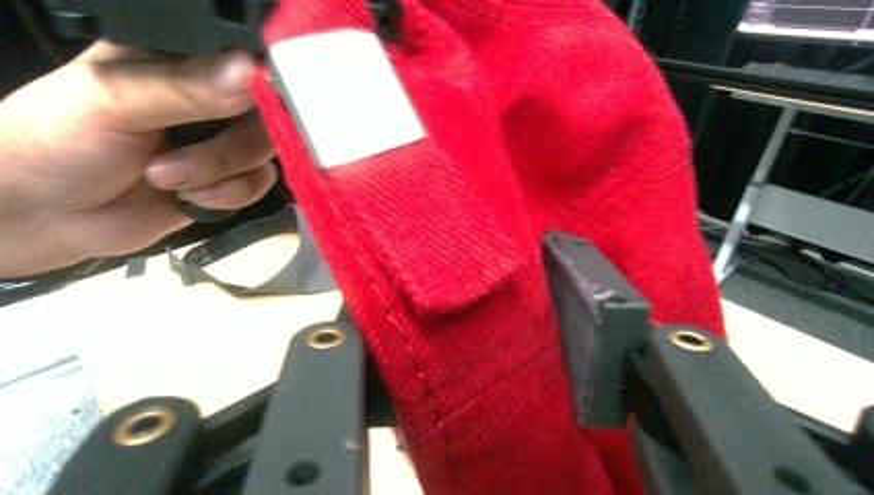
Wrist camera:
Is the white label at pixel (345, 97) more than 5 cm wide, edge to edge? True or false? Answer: false
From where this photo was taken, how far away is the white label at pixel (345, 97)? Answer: approximately 4.1 in
